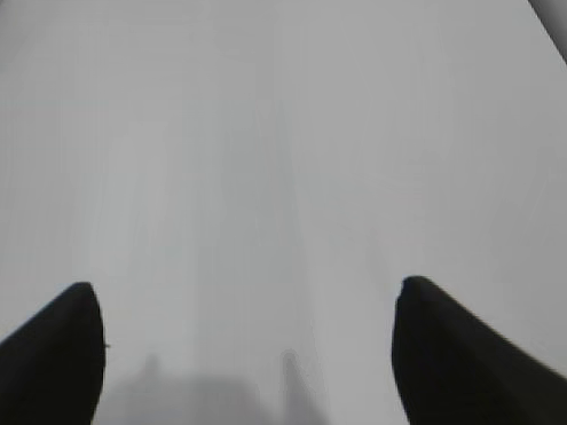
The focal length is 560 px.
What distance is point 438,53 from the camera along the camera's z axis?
44.0cm

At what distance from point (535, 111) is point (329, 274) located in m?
0.20

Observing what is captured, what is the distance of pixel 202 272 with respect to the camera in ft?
1.06

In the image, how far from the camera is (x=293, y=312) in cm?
31.5

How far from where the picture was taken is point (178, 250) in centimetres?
33.0

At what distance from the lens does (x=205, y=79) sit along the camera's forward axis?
16.16 inches

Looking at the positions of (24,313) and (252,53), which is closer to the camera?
(24,313)

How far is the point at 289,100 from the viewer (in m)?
0.40

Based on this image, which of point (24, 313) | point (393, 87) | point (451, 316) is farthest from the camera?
point (393, 87)

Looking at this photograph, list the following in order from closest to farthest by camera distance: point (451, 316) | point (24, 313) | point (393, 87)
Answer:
point (451, 316) < point (24, 313) < point (393, 87)

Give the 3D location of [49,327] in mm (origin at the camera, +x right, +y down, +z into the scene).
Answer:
(-40, 20, 96)

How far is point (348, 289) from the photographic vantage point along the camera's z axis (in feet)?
1.07

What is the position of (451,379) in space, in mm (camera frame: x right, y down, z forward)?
(27, 27, 94)

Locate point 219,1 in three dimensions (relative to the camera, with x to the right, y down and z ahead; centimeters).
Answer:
(-5.3, -17.4, 46.2)

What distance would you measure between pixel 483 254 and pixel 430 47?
0.600 ft

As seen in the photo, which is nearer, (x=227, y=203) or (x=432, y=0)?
(x=227, y=203)

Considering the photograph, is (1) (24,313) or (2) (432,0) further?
(2) (432,0)

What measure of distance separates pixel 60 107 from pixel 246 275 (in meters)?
0.19

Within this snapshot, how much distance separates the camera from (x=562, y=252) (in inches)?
13.75

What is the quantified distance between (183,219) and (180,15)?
0.20 m

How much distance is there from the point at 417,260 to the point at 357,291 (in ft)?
0.14

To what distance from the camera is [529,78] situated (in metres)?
0.43

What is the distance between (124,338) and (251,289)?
0.07 meters
